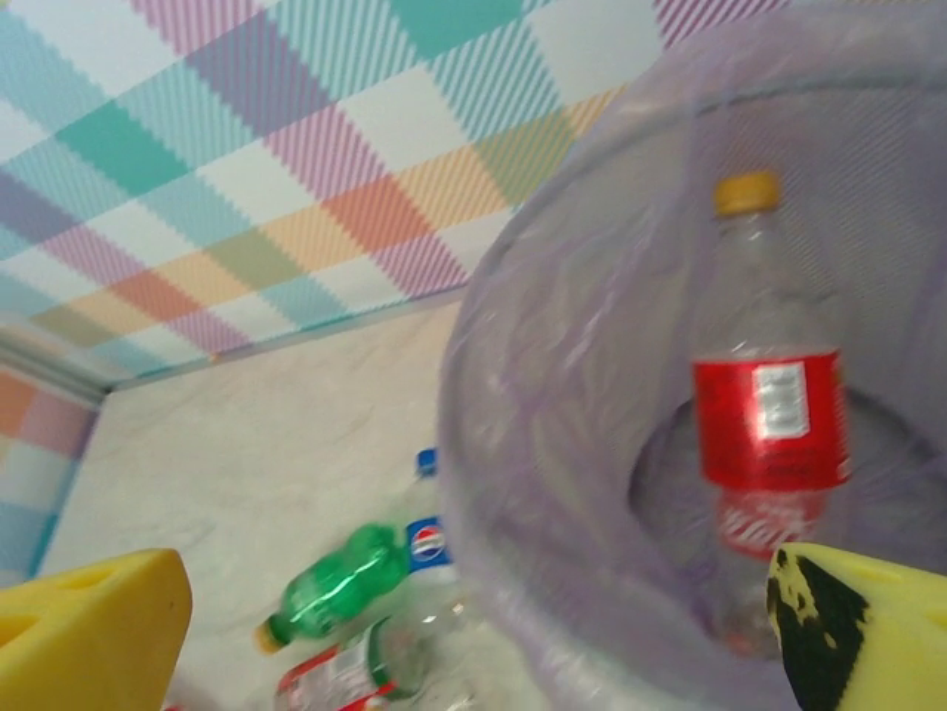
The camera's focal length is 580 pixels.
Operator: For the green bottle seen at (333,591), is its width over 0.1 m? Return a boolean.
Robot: False
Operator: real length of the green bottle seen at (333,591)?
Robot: It's about 0.162 m long.
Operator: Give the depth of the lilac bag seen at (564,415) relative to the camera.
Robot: It's about 0.296 m away.
